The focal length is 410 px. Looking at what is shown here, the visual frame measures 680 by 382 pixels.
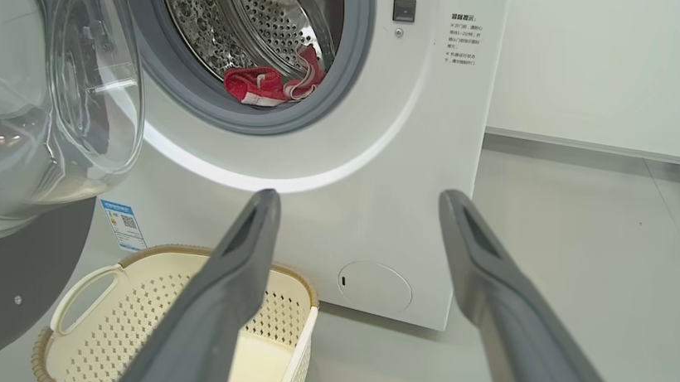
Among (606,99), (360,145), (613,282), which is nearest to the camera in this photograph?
(360,145)

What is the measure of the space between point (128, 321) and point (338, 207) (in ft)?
1.038

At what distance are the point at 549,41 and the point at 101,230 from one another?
0.979 m

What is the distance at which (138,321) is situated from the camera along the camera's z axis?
1.830ft

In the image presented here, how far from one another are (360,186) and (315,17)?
40.3 cm

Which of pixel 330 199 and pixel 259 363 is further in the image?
pixel 259 363

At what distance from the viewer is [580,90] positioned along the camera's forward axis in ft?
2.886

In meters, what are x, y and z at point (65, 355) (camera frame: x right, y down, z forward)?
(-0.295, 0.177, 0.446)

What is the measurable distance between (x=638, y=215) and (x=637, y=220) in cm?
1.5

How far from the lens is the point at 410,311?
56.9cm

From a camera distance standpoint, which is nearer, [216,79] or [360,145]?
[360,145]

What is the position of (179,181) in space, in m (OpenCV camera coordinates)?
(-0.218, -0.014, 0.559)

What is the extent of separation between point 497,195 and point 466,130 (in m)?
0.557

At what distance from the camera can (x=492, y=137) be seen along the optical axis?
1.098 metres

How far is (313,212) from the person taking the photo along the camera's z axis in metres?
0.516

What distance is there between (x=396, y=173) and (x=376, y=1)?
177 millimetres

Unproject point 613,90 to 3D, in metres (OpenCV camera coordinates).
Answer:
(0.590, -0.216, 0.856)

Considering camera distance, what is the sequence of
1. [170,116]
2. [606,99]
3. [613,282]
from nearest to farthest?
1. [170,116]
2. [613,282]
3. [606,99]

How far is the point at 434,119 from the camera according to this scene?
1.299 ft

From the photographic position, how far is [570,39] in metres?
0.821

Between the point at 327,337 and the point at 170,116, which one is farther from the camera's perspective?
the point at 327,337

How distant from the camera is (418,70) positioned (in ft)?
1.271

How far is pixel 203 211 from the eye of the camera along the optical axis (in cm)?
58.0
